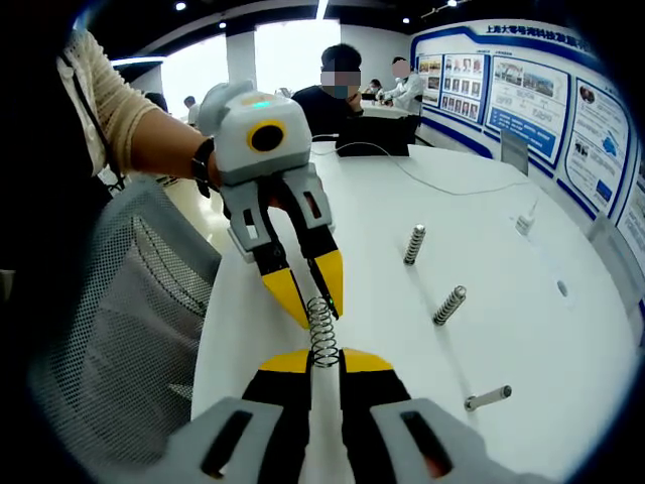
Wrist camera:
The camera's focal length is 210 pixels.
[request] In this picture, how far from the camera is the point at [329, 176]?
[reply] roughly 45.7 cm
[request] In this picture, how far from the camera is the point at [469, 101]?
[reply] roughly 185.2 cm
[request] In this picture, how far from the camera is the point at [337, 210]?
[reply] roughly 35.9 cm
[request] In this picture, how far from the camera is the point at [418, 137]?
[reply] roughly 348.7 cm
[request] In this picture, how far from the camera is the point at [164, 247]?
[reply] roughly 21.8 cm
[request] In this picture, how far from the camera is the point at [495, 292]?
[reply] roughly 22.4 cm
